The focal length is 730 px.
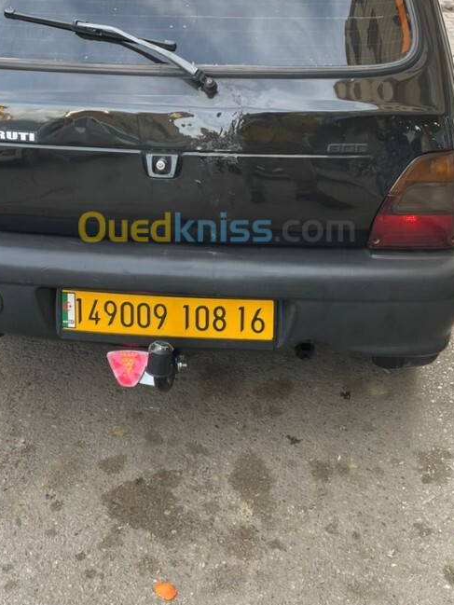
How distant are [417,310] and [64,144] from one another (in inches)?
45.1

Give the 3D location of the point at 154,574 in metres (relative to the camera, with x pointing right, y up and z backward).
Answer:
(-0.20, -0.76, -2.12)

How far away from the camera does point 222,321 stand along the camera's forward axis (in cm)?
218

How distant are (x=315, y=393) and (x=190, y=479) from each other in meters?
0.63

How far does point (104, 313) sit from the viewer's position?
2.22 meters

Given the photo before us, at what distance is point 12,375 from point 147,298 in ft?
3.12

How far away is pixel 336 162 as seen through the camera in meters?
2.04

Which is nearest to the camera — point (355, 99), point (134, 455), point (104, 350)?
point (355, 99)

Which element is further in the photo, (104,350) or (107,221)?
(104,350)

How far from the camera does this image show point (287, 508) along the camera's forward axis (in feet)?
7.63

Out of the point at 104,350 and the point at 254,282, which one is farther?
the point at 104,350

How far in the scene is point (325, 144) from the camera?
2.02 meters

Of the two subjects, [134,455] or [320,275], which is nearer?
[320,275]

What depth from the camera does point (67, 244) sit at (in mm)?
2192

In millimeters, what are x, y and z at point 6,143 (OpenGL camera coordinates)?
(-650, 468, -2091)

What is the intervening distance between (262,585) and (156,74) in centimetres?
147

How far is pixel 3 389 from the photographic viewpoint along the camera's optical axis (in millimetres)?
2788

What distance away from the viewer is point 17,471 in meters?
2.43

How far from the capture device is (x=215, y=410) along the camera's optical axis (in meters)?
2.71

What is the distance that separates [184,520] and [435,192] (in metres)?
1.24

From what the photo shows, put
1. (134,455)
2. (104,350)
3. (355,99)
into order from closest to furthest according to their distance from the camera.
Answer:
(355,99)
(134,455)
(104,350)

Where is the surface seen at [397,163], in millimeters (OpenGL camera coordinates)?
(489, 398, -2057)

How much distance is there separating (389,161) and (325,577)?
118 centimetres
